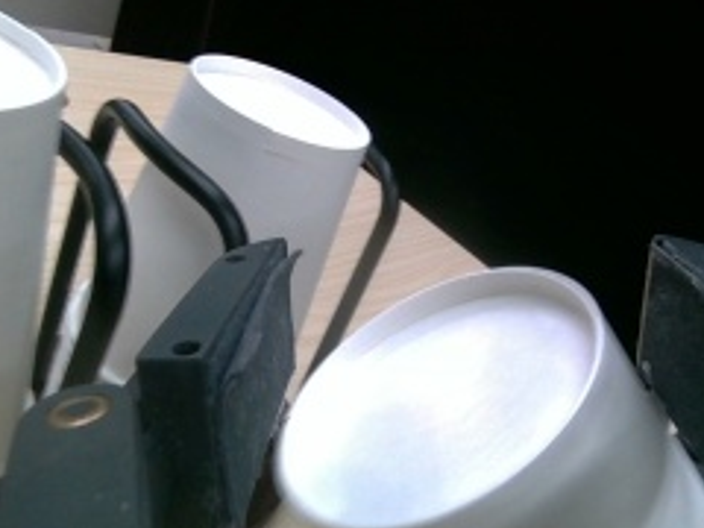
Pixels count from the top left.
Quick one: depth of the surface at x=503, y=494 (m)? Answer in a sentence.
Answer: The depth is 0.074 m.
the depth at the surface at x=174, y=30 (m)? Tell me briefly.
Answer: Estimated at 1.452 m.
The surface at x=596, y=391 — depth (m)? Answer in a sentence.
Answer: That's 0.077 m.
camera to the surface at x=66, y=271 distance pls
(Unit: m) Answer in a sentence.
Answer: It's 0.206 m away.
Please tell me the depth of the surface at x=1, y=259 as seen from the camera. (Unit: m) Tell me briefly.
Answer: 0.112 m or so.
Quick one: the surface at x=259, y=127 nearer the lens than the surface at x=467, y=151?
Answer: Yes.
